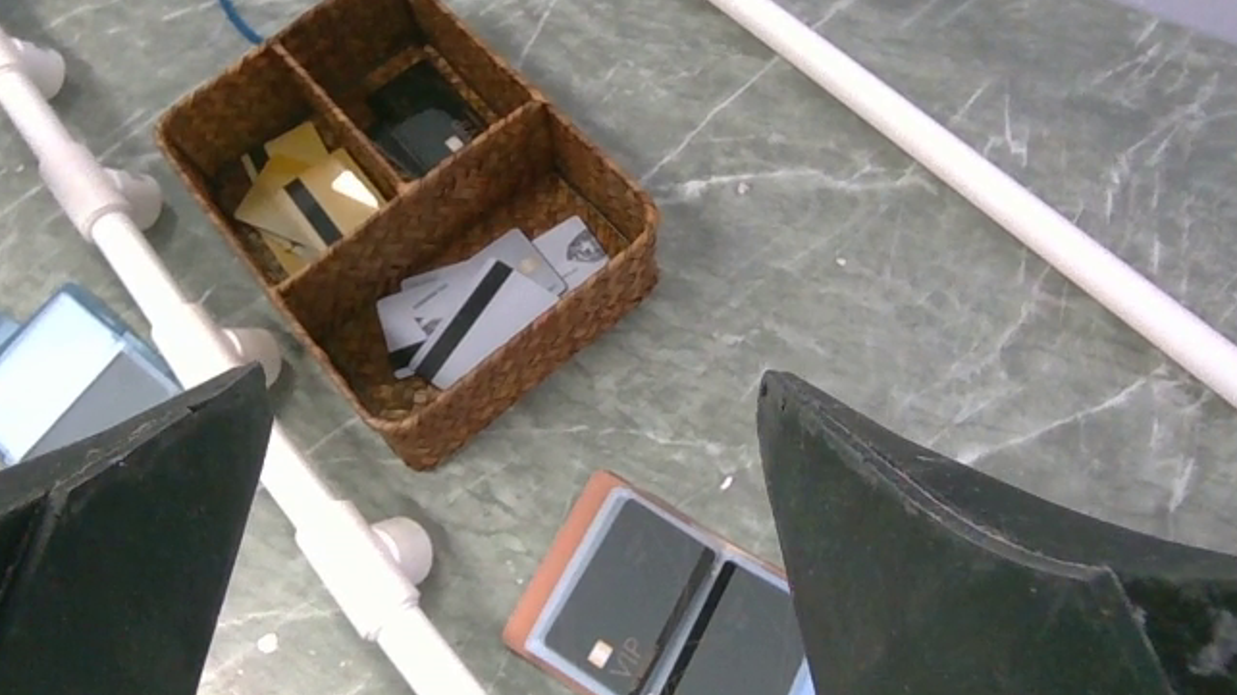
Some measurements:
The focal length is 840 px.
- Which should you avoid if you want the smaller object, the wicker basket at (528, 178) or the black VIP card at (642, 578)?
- the wicker basket
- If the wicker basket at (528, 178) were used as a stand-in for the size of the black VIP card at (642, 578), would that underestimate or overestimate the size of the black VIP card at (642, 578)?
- overestimate
